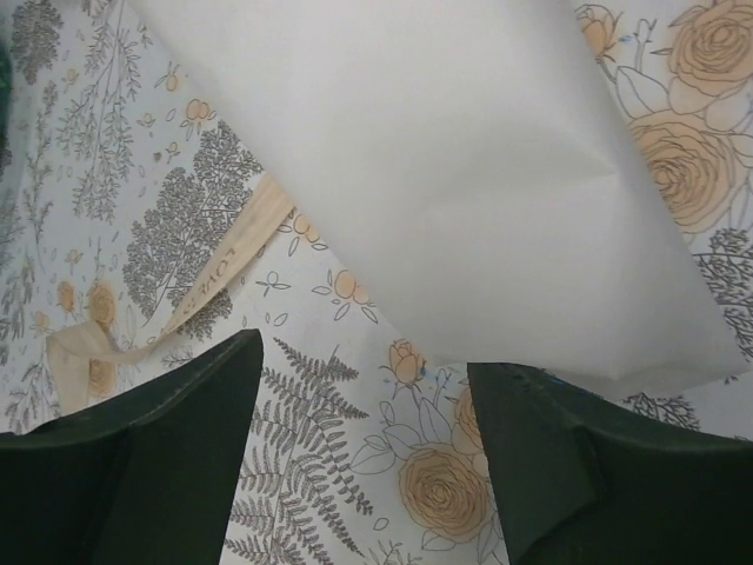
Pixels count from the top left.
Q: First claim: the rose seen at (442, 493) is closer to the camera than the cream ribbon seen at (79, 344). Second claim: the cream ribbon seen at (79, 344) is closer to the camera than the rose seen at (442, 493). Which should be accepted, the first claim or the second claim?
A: The first claim
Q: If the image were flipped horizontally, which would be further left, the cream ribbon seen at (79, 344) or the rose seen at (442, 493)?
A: The rose
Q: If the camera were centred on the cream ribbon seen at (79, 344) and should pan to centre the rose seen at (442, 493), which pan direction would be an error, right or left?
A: Left
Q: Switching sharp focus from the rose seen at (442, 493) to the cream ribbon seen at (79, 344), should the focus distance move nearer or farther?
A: Farther
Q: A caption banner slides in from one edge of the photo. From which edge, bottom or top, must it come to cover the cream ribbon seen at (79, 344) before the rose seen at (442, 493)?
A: Top
